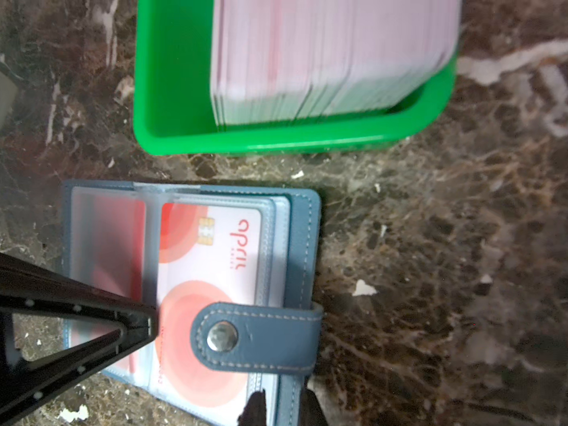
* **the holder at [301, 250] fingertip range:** 5 centimeters.
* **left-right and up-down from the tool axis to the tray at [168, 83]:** 4 centimeters left, 9 centimeters up.
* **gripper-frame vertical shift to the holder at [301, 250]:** 4 centimeters up.
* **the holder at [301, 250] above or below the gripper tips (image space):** Above.
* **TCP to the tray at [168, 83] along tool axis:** 5 centimeters.
